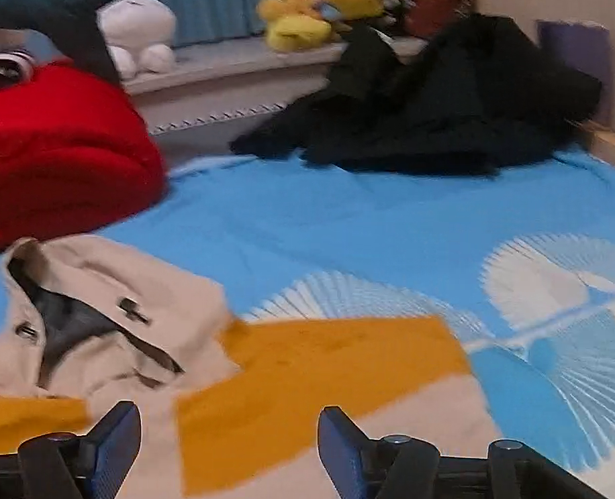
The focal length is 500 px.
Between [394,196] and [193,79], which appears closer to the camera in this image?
[394,196]

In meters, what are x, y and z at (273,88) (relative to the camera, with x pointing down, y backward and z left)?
(-0.419, -1.262, 0.079)

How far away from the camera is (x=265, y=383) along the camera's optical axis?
0.390 meters

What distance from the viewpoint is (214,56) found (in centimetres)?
140.4

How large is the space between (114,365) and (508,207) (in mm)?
580

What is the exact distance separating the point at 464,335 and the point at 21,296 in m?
0.476

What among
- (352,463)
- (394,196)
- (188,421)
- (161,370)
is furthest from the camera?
(394,196)

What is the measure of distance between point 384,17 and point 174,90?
2.157 ft

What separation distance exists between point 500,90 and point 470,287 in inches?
18.59

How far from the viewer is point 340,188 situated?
31.85 inches

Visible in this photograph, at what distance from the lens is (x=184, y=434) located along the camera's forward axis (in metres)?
0.349

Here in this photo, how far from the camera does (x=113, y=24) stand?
1.127 meters

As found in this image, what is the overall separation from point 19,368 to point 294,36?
1.087 metres

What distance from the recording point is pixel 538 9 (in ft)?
4.315

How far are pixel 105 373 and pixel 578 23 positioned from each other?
1354 millimetres

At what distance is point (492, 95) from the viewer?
2.763ft

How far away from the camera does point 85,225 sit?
742mm

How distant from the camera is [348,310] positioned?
0.521 metres

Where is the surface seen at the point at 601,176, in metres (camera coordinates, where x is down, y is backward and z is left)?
(-0.138, -0.778, -0.523)

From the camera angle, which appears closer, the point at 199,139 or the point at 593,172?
the point at 593,172

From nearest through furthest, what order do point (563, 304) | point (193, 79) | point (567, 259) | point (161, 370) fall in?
point (161, 370)
point (563, 304)
point (567, 259)
point (193, 79)

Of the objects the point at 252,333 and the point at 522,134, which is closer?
the point at 252,333

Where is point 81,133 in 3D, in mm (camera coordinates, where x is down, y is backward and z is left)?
(-176, -671, 323)
